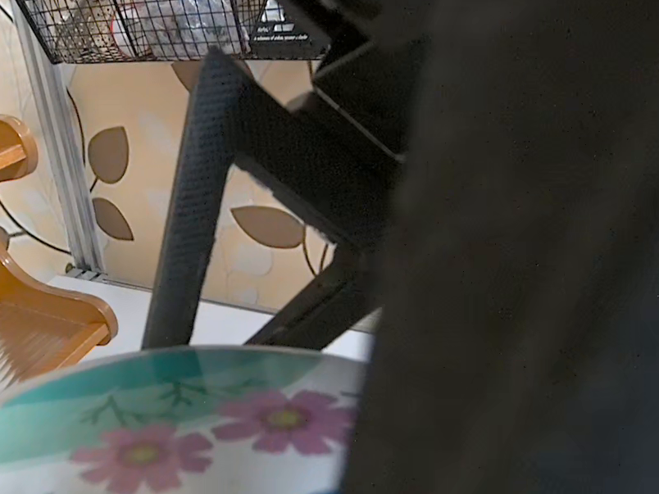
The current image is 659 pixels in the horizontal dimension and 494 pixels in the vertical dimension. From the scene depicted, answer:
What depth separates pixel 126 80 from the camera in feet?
2.433

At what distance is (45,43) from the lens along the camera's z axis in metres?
0.563

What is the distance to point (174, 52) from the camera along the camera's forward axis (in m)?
0.535

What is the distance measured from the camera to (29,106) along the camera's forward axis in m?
0.747

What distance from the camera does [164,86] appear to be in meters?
0.730

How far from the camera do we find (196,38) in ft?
1.704

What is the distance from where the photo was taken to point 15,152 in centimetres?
35.6

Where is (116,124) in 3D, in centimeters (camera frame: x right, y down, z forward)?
(-31.3, -16.5, 77.5)

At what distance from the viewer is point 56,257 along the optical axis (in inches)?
32.36

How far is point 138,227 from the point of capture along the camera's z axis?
2.750 feet
